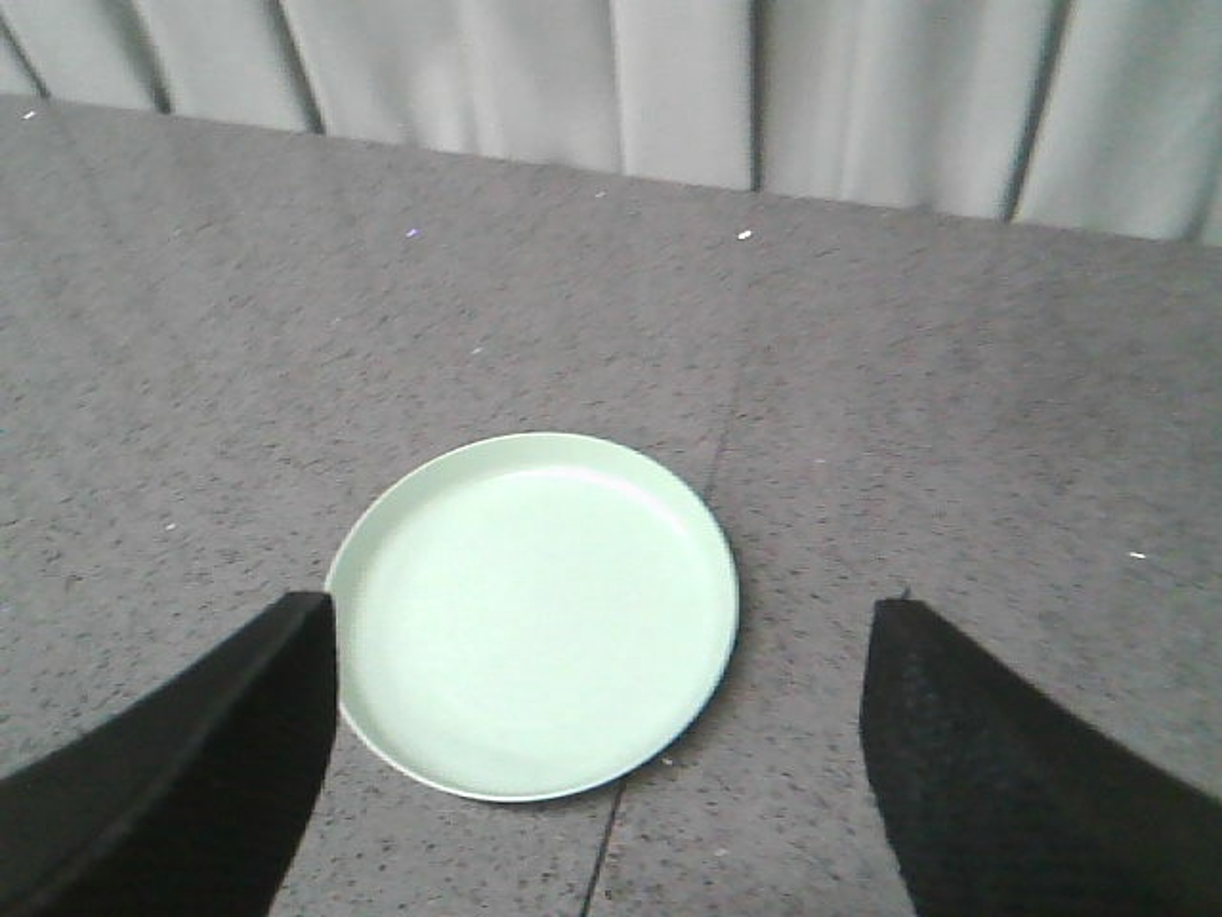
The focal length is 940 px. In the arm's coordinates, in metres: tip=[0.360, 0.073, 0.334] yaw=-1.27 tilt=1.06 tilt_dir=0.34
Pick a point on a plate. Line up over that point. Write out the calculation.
Plate: at (537, 591)
Spot straight below the gripper: below the picture
Gap right in the picture ≈ -0.047 m
Gap up in the picture ≈ 0.168 m
Picture right, in the arm's axes = (cos(yaw), sin(yaw)) = (cos(-1.27), sin(-1.27)) = (0.296, -0.955)
Picture up, in the arm's axes = (-sin(yaw), cos(yaw)) = (0.955, 0.296)
Move = gap right × picture right + gap up × picture up = -0.047 × (0.296, -0.955) + 0.168 × (0.955, 0.296) = (0.147, 0.095) m
New position = tip + move = (0.360, 0.073) + (0.147, 0.095) = (0.507, 0.168) m
Length of the move = √(0.147² + 0.095²) = 0.175 m
Lined up to begin with (within 0.02 m)? 0.175 ≥ 0.02, so no
